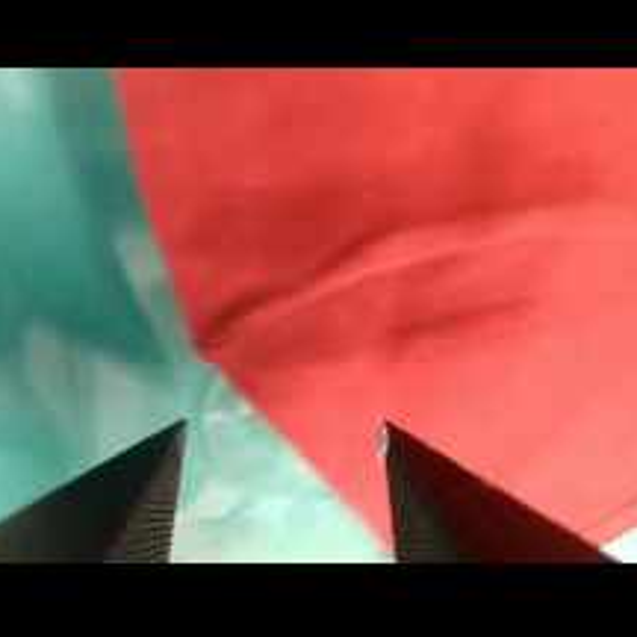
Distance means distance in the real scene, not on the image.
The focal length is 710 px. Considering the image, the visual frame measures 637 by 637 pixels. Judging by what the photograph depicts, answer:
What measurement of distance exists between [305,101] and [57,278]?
0.061m

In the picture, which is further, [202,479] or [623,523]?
[623,523]

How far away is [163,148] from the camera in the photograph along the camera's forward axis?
13.3 cm

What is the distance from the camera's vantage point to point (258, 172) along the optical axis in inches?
5.61

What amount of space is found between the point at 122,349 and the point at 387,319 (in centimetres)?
6.5

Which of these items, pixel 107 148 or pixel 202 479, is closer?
pixel 107 148

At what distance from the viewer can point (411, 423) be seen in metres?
0.204

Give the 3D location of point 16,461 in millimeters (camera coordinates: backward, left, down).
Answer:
(-168, 73, 35)

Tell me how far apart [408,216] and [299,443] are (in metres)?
0.072

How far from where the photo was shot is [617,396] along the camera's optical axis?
22.7cm

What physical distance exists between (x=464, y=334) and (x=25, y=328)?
0.109m

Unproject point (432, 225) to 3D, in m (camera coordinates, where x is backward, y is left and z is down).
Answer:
(-0.164, -0.026, -0.021)

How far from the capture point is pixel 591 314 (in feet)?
0.656

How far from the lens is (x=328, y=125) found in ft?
0.464

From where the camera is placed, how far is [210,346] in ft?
0.542

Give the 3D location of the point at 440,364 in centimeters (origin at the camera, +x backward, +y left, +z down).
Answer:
(-19.3, -3.3, 1.2)

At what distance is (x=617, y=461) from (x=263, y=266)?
0.531 ft

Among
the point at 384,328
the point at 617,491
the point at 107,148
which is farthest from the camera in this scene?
the point at 617,491

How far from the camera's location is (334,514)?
220mm

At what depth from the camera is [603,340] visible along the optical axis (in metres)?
0.208

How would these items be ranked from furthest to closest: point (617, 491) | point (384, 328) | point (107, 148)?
point (617, 491) > point (384, 328) > point (107, 148)

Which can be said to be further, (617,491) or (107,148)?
(617,491)

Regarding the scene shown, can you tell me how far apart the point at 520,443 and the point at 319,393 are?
0.257 ft
